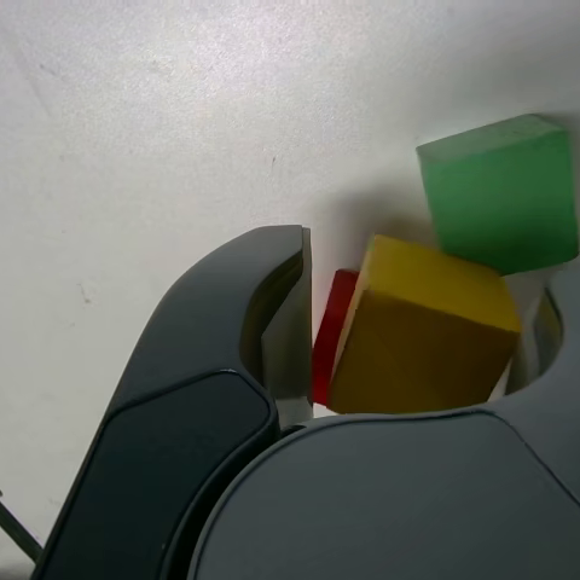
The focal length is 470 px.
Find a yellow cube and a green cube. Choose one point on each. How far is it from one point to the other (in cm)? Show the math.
Yellow cube: pixel (430, 335), depth: about 11.3 cm
Green cube: pixel (497, 180), depth: about 13.4 cm
Difference in the image plane: about 4.9 cm
Depth difference = 13.4 - 11.3 = 2.1 cm
Distance = sqrt(difference in the image plane^2 + depth difference^2) = sqrt(4.9^2 + 2.1^2) = 5.3 cm
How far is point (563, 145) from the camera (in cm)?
12.7
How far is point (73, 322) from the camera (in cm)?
23.4
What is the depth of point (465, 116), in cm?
15.8
